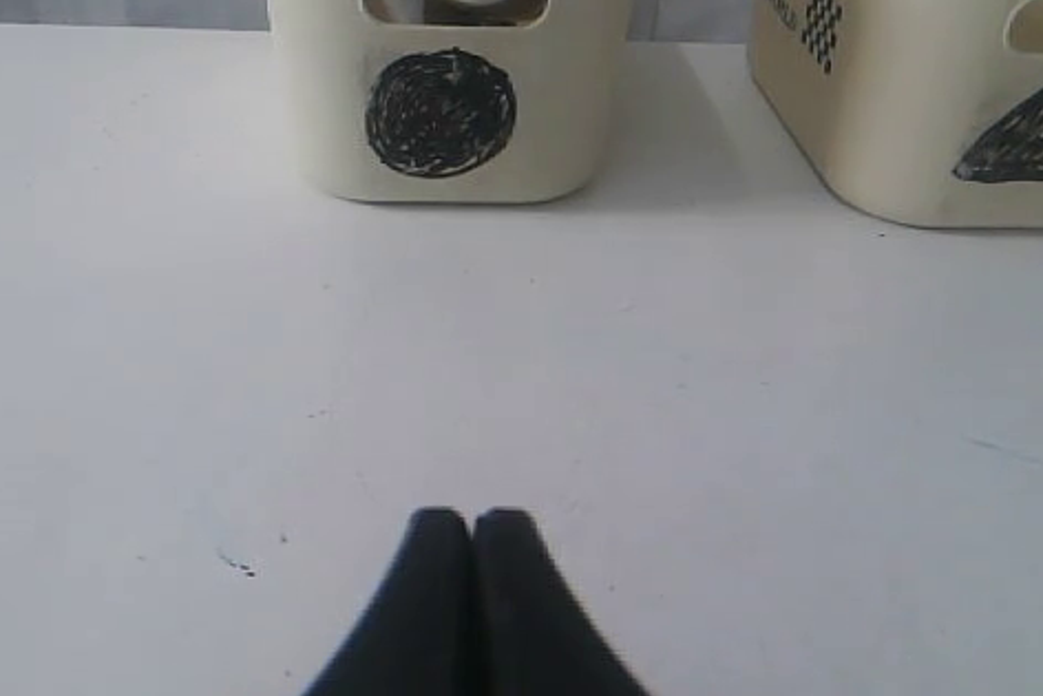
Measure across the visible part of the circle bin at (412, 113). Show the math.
Real size ~ 15.5 cm
Edge pixels: (270, 9), (630, 9)
Size in the image = 630 - 270 = 360 px
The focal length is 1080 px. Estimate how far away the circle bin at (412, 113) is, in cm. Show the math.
Depth = focal length * real size / size in the image = 1080 * 15.5 / 360 = 46.5 cm
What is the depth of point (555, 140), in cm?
49.5
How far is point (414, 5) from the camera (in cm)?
45.8
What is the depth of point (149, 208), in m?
0.509
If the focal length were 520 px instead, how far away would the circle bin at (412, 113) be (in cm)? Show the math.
Depth = focal length * real size / size in the image = 520 * 15.5 / 360 = 22.4 cm
